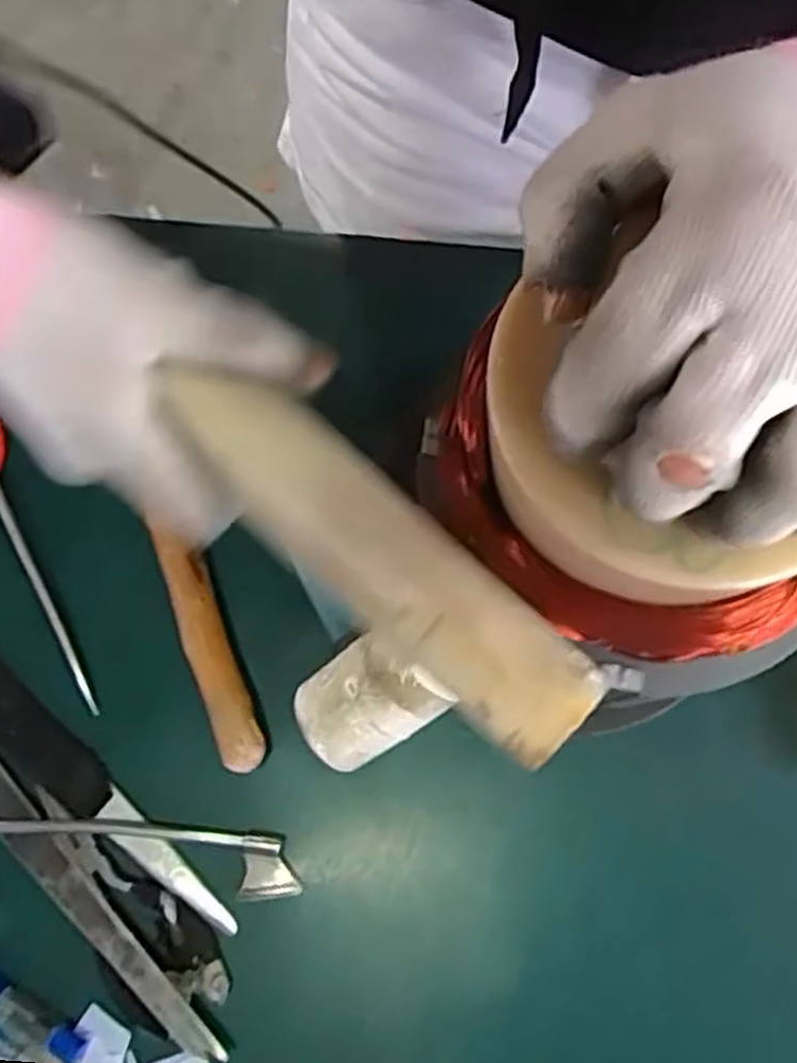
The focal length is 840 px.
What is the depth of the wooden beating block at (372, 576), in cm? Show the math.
Endpoints: (167, 365), (574, 733)
Real size ≈ 16.5 cm
Apparent size = √((574 - 167)² + (733 - 365)²) = 549 px
Depth = focal length · real size / apparent size = 840 · 16.5 / 549 = 25.2 cm
